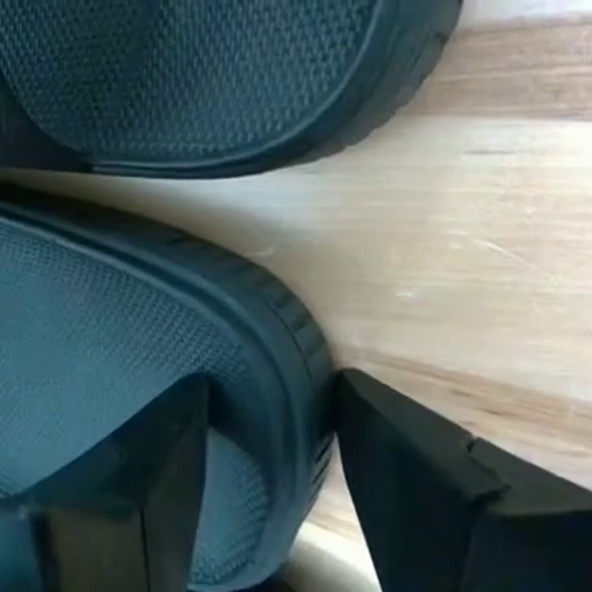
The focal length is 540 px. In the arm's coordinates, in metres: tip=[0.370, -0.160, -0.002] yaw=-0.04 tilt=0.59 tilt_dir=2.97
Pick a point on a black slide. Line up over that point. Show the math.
Black slide: pixel (136, 88)
Going straight down, the gripper lands at: (276, 396)
Error right in the picture: about -0.007 m
Error up in the picture: about 0.057 m
Picture right, in the arm's axes = (cos(yaw), sin(yaw)) = (cos(-0.04), sin(-0.04)) = (0.999, -0.040)
Picture up, in the arm's axes = (-sin(yaw), cos(yaw)) = (0.040, 0.999)
Move = error right * picture right + error up * picture up = -0.007 * (0.999, -0.040) + 0.057 * (0.040, 0.999) = (-0.005, 0.057) m
Target = tip + move = (0.370, -0.160) + (-0.005, 0.057) = (0.365, -0.103) m
Distance to move = sqrt((-0.005)^2 + 0.057^2) = 0.057 m
Lined up before the move (within 0.02 m)? 0.057 >= 0.02, so no
